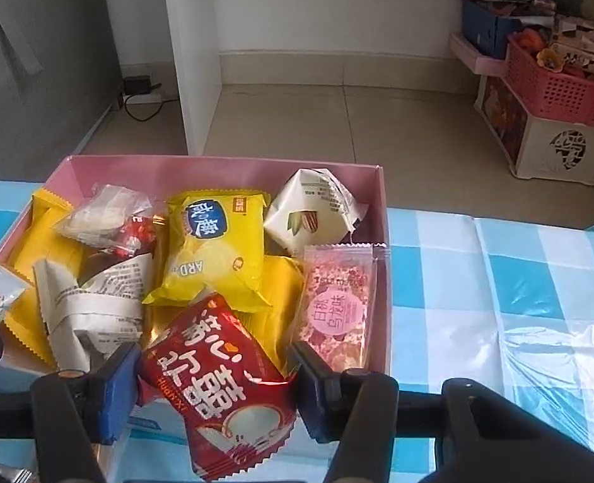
<question>Give me the difference in range between the surface at x=135, y=49 and the surface at x=255, y=357, the first being farther. No need to be exact.</question>
<answer>About 979 mm</answer>
<question>Of the two, the surface at x=390, y=100 and the surface at x=58, y=235, which is closest to the camera?</question>
<answer>The surface at x=58, y=235</answer>
<question>Would the surface at x=389, y=119 be more than 500 mm from the camera in this shot?</question>
<answer>Yes</answer>
<question>Quick one: the surface at x=107, y=218 nearer the lens than the surface at x=513, y=170?</question>
<answer>Yes</answer>
<question>how far away is the surface at x=390, y=100 from the surface at x=107, y=218
No need to be exact.</question>
<answer>About 1052 mm</answer>
<question>Straight-line distance, the surface at x=389, y=119 to the surface at x=135, y=49? No need to be exact.</question>
<answer>About 672 mm</answer>
